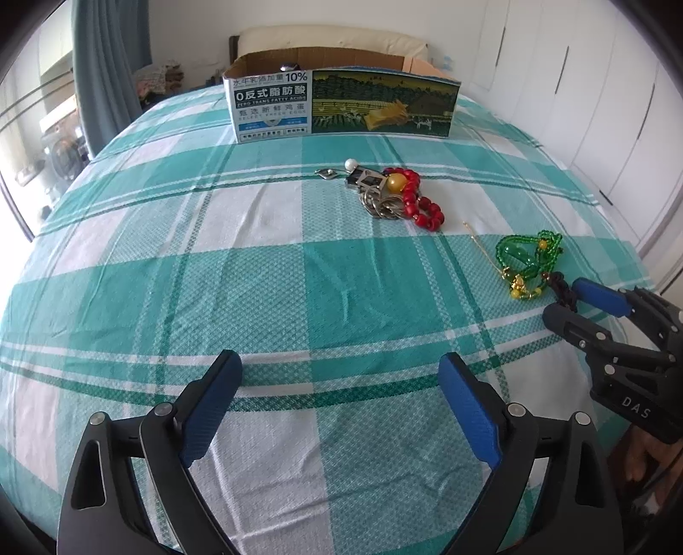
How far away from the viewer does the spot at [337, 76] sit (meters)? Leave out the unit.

0.211

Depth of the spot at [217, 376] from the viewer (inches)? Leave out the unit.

3.4

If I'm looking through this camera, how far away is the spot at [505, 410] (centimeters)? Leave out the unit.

6.7

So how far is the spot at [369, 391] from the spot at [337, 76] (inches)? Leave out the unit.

11.1

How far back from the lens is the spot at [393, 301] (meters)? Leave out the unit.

0.141

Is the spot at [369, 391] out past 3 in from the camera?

yep

